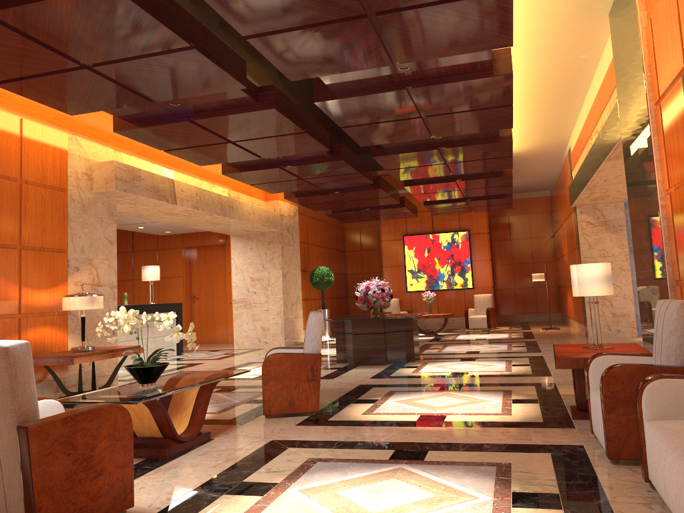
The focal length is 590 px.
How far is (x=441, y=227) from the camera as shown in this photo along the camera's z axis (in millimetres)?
17798

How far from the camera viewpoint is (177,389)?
14.0ft

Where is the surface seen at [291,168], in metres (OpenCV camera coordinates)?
(-0.85, -1.08, 9.96)

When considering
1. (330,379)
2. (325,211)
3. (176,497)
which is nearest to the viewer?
(176,497)

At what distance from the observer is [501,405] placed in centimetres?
560

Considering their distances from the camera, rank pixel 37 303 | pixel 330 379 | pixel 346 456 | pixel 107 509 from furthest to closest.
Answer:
1. pixel 330 379
2. pixel 37 303
3. pixel 346 456
4. pixel 107 509

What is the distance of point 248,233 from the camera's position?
14.3 metres

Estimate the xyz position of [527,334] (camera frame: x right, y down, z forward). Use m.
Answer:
(4.30, 2.37, 13.73)

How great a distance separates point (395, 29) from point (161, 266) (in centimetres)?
1301

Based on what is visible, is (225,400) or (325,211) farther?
(325,211)

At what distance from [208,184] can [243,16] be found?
290 inches

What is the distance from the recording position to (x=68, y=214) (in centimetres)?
785

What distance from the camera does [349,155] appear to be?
9.96m

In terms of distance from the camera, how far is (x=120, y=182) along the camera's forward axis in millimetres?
8403

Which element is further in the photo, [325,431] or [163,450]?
[325,431]

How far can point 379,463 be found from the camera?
3.87 metres

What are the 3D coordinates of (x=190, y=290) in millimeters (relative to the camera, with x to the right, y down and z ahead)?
(-4221, 1594, 16439)

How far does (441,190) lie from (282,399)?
8.17 metres

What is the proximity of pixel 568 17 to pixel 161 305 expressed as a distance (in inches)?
370

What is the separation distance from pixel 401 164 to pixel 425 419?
18.6 feet

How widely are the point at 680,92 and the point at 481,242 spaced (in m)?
13.0

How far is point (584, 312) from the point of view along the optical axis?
12.4m

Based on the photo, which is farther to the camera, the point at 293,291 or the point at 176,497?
the point at 293,291
